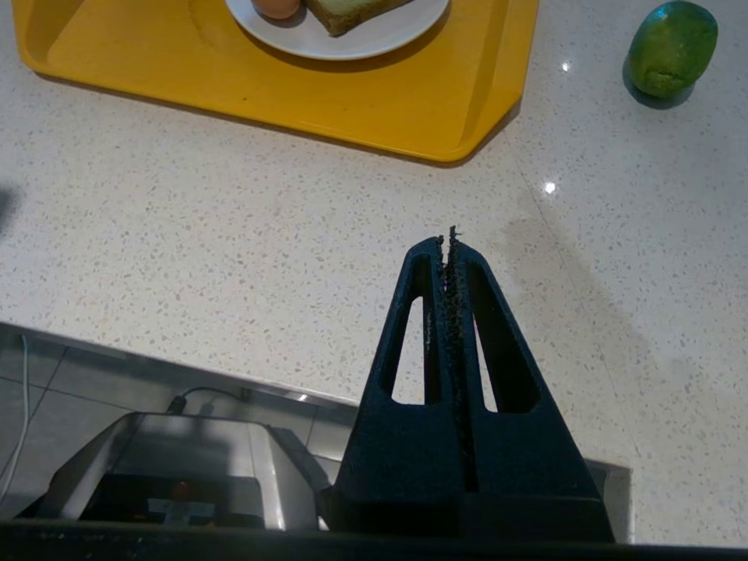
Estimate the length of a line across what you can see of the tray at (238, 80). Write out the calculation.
True span: about 36.0 cm
Edges: (69, 80), (523, 80)
Span in the image = 523 - 69 = 454 px
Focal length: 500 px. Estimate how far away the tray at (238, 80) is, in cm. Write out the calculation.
Depth = focal length * true span / span in the image = 500 * 36.0 / 454 = 39.6 cm
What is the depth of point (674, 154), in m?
0.402
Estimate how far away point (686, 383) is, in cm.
33.1
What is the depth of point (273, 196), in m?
0.373
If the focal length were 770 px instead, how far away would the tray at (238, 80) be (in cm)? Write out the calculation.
Depth = focal length * true span / span in the image = 770 * 36.0 / 454 = 61.1 cm
